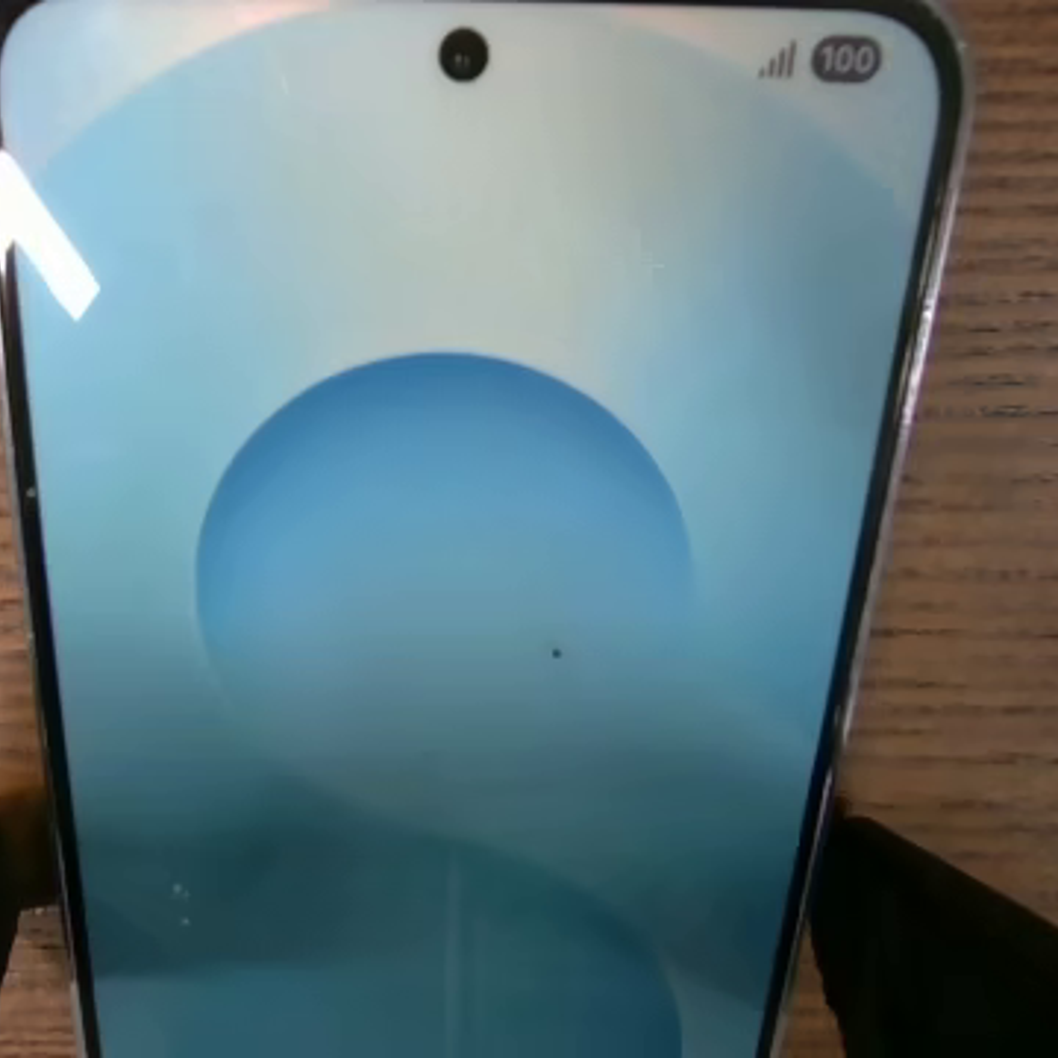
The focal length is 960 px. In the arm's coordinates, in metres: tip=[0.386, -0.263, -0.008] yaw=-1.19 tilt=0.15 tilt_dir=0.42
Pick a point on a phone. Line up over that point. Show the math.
Phone: pixel (465, 268)
Where the gripper would land: (415, 869)
Gap right in the image ≈ 0.004 m
Gap up in the image ≈ 0.058 m
Image right, in the arm's axes = (cos(yaw), sin(yaw)) = (cos(-1.19), sin(-1.19)) = (0.372, -0.928)
Image up, in the arm's axes = (-sin(yaw), cos(yaw)) = (0.928, 0.372)
Move = gap right * image right + gap up * image up = 0.004 * (0.372, -0.928) + 0.058 * (0.928, 0.372) = (0.055, 0.018) m
Target = tip + move = (0.386, -0.263) + (0.055, 0.018) = (0.441, -0.245) m
Distance to move = sqrt(0.055^2 + 0.018^2) = 0.058 m
Lined up already (within 0.02 m)? 0.058 >= 0.02, so no
